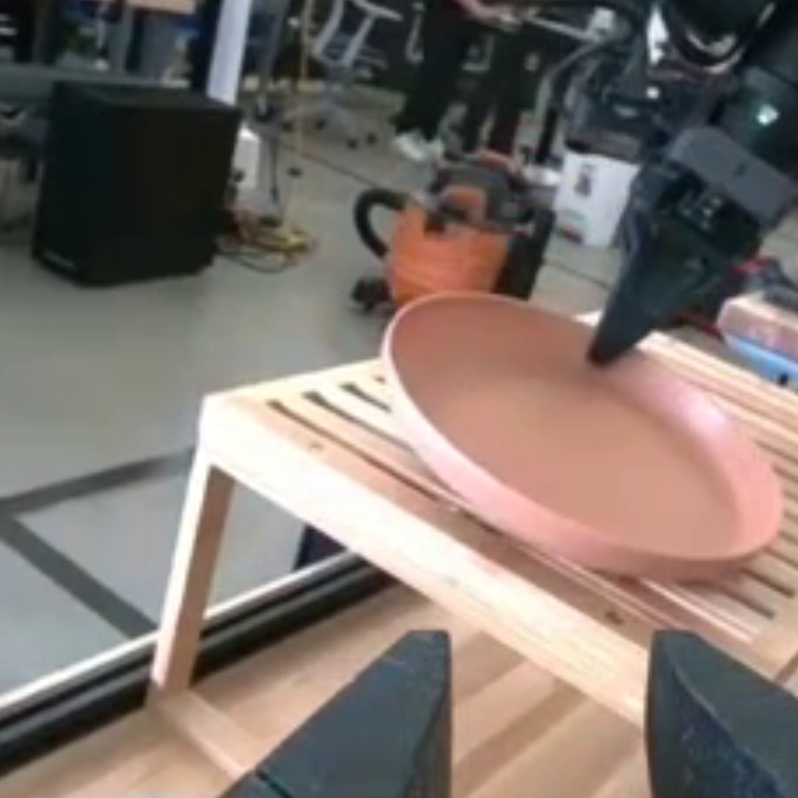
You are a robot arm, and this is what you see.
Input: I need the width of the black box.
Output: 1.9 feet
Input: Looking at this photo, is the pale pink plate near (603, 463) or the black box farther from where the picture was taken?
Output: I think the black box.
